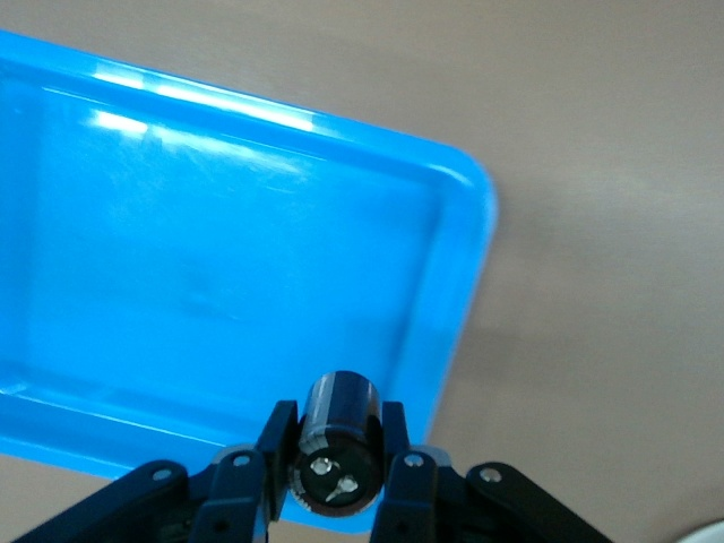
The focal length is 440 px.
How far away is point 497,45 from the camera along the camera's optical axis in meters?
0.254

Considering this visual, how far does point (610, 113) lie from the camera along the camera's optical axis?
26.2 centimetres

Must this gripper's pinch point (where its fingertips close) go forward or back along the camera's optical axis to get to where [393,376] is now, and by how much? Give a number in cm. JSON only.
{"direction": "forward", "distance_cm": 13.9}

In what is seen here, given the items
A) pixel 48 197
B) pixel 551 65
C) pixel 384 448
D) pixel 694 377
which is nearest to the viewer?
pixel 384 448

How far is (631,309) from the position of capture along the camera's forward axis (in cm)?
29.1

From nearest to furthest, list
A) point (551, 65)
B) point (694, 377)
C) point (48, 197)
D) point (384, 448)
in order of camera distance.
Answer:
1. point (384, 448)
2. point (551, 65)
3. point (48, 197)
4. point (694, 377)

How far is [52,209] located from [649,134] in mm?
379

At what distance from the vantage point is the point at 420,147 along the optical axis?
240 mm

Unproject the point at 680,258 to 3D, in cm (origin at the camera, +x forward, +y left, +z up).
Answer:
(28.2, -20.4, 1.2)

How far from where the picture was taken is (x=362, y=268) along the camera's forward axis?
28.7 cm

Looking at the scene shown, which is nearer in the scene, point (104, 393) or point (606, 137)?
point (606, 137)

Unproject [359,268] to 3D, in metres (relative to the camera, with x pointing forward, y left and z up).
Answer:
(0.287, 0.004, 0.005)

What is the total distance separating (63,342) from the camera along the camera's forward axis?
11.99 inches

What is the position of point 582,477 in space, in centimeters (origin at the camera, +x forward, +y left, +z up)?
(32.3, -16.1, -15.0)

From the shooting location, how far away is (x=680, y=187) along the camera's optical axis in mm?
271

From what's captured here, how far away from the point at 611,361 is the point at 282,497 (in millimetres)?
257

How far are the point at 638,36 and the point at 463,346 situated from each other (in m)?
0.213

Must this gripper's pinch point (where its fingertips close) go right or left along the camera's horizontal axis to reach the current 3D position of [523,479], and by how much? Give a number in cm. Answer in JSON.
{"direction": "right", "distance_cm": 5.0}

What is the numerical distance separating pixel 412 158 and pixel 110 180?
0.628ft

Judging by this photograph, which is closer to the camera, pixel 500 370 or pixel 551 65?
pixel 551 65

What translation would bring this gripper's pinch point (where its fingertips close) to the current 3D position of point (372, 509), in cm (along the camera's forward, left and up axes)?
(14.3, -1.5, -10.2)

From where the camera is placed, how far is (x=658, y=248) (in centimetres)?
28.0

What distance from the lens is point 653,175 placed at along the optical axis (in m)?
0.270

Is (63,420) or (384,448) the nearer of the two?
(384,448)

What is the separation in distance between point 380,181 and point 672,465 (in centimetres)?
29.6

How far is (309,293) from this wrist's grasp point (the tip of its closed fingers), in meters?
0.140

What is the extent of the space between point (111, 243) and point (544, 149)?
0.283 meters
